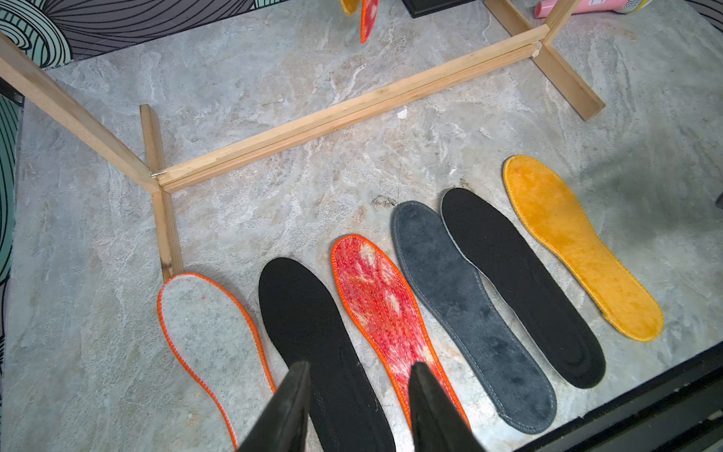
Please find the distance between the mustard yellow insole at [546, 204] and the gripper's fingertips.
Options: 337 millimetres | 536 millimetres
337 millimetres
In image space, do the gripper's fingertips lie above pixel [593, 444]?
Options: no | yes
yes
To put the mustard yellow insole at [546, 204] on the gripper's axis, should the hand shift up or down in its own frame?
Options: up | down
down
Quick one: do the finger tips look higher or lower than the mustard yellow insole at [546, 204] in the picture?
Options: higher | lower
lower
